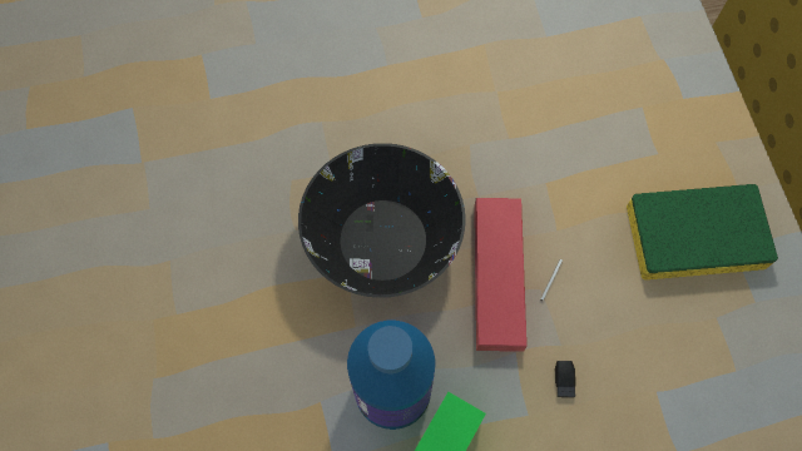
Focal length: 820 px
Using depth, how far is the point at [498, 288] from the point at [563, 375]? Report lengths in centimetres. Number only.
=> 9.0
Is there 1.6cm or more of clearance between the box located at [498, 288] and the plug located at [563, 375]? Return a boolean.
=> True
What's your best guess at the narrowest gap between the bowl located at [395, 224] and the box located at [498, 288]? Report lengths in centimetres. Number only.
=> 2.6
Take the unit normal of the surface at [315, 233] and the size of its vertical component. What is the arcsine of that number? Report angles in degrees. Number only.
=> 29
